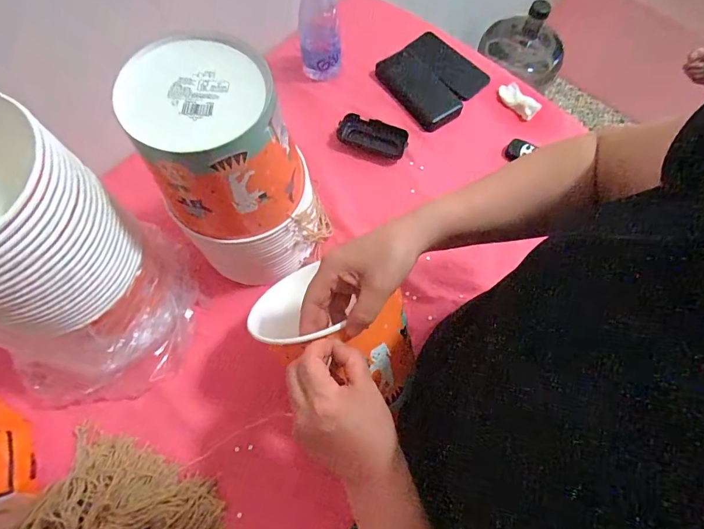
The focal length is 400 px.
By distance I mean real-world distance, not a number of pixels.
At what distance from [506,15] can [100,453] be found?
155.7 cm

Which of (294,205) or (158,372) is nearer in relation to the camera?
(294,205)

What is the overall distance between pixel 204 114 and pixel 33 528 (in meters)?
0.440

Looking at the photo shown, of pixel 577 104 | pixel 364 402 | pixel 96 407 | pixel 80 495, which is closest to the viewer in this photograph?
pixel 364 402

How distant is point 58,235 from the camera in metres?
0.365

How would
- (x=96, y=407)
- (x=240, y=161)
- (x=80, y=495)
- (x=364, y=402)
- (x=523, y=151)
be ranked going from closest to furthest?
(x=364, y=402) → (x=240, y=161) → (x=80, y=495) → (x=96, y=407) → (x=523, y=151)

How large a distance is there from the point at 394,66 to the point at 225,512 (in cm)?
70.2

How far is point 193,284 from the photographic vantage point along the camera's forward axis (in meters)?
0.538

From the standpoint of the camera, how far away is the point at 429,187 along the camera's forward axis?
0.626 metres

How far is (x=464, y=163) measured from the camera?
2.111ft

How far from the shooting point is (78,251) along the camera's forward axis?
378 mm

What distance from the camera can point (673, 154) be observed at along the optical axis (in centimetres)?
28.3

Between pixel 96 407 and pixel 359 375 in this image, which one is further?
pixel 96 407

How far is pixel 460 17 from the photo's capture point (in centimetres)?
131.3

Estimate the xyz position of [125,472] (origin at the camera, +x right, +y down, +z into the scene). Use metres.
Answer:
(-0.250, 0.230, 0.448)

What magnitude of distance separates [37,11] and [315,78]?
1.262ft

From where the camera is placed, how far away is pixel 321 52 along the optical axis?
2.152ft

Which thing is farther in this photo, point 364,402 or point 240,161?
point 240,161

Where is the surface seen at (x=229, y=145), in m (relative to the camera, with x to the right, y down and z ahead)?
(-0.099, -0.097, 0.333)

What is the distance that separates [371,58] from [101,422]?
2.179 feet

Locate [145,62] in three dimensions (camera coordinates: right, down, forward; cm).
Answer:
(-18.0, -17.7, 36.2)

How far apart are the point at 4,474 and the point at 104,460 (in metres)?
0.092

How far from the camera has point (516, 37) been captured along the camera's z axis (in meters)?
1.252
